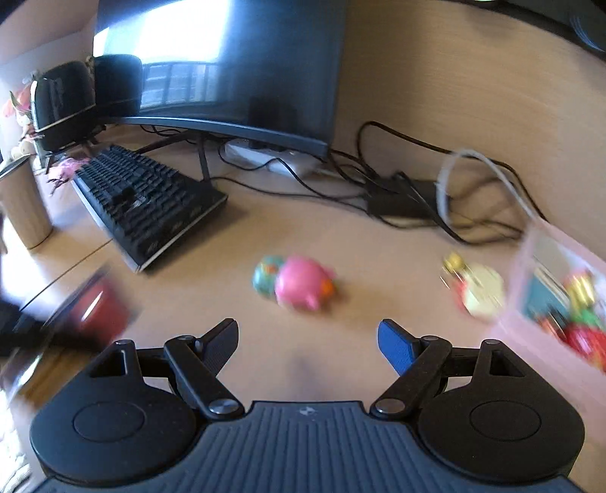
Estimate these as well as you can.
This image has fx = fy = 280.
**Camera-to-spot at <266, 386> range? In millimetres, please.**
200

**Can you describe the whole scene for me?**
A light wooden desk stands against a wood-toned panel, with a dark monitor and a black keyboard on the left and black cables running along the back. A small pink and teal object sits in the middle, and a pale pink container of colourful items is on the right. The black jaws of a gripper fill the bottom of the view.

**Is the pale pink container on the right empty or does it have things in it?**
It has things in it

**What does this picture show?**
It shows a wooden desk with a monitor, a keyboard, tangled cables and some small colourful items, seen from above a black gripper.

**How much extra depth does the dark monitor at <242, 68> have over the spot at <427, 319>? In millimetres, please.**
48

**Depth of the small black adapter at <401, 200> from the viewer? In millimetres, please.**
348

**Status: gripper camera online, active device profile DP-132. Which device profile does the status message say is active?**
The active device profile is DP-132.

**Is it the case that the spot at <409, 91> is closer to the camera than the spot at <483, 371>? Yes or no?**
no

